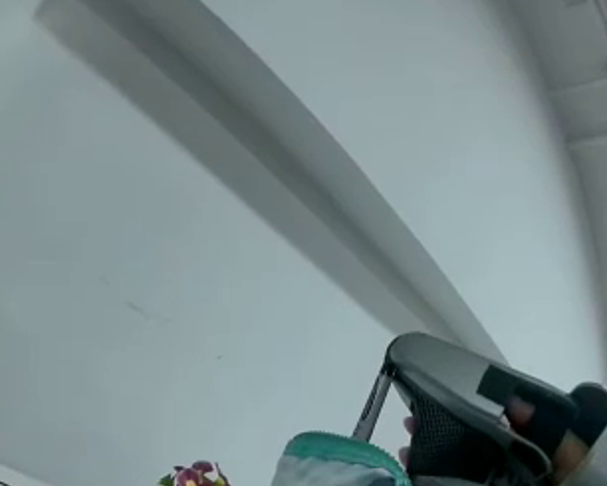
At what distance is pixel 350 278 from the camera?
2.525ft

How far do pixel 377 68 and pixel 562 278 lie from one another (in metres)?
1.452

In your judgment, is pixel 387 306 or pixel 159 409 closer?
pixel 159 409

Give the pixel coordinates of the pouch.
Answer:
(336, 467)

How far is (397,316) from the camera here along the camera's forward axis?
2.716 ft

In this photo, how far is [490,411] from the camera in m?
0.102

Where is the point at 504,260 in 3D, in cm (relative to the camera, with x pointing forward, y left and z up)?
(89.5, -68.8, -2.9)

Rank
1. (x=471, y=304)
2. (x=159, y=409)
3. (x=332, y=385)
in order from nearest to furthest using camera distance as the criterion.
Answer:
(x=159, y=409) < (x=332, y=385) < (x=471, y=304)

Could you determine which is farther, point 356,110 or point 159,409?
point 356,110

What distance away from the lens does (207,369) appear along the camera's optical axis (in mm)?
579

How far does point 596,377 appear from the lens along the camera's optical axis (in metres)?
1.801

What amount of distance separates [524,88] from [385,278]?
4.104 feet

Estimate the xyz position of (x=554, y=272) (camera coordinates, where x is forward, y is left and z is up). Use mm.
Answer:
(1173, -1242, -78)

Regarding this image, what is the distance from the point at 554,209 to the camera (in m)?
1.237

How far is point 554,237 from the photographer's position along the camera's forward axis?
1.207 m

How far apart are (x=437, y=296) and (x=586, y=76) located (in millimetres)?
1705

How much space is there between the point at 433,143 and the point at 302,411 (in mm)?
760

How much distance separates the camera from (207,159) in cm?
65.1
